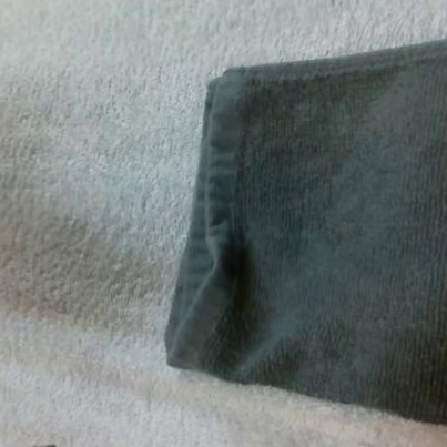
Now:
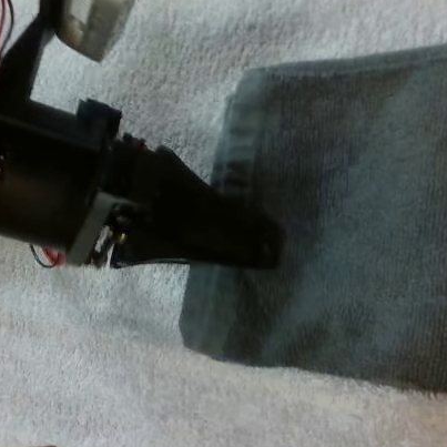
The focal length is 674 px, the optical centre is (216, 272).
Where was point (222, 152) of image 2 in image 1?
[206, 164]
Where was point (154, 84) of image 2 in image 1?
[133, 91]
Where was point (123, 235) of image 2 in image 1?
moved
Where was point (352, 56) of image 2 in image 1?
[344, 53]
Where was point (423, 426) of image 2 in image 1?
out of view
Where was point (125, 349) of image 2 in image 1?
[118, 376]
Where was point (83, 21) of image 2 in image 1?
moved
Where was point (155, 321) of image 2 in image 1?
[149, 345]
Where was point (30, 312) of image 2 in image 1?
[16, 338]
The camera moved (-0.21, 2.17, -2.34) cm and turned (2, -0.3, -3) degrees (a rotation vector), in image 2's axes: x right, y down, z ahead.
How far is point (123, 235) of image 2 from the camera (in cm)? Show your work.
Same point in image 1: it moved, so can't triangulate
Estimated depth ≈ 28.4 cm
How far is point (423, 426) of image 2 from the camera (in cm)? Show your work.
Same point in image 1: out of view, so can't triangulate
Estimated depth ≈ 30.2 cm
